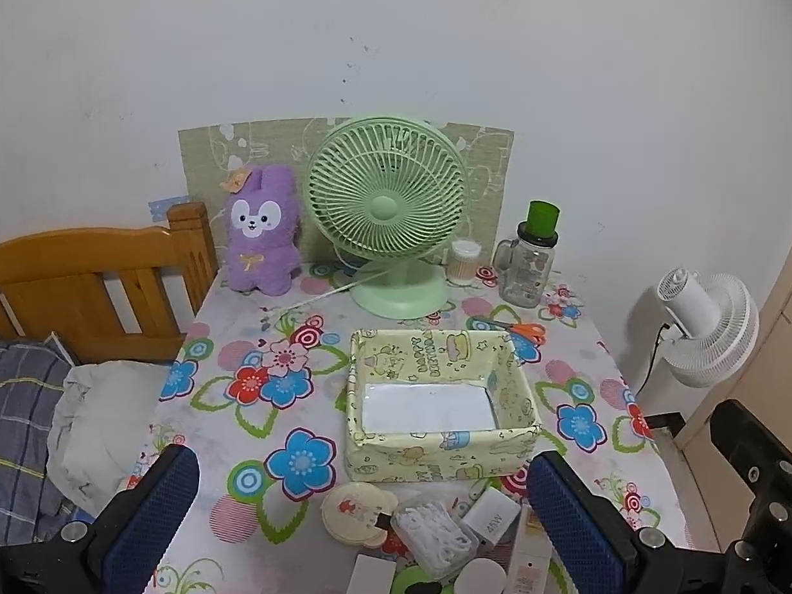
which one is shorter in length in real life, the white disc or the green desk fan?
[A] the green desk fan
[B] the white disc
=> [B] the white disc
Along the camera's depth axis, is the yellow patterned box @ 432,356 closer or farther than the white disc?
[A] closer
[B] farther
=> [B] farther
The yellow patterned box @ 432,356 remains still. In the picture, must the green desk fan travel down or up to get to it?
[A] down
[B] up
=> [A] down
